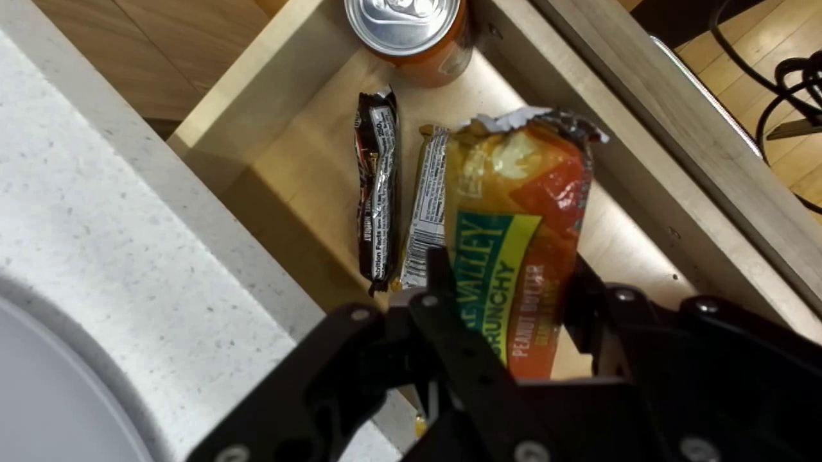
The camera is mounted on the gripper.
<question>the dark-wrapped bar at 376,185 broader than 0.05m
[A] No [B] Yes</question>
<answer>[A]</answer>
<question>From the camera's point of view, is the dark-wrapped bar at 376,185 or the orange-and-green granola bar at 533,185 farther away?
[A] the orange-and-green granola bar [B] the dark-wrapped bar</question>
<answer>[B]</answer>
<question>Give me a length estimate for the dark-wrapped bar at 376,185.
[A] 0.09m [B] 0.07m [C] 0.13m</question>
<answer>[C]</answer>
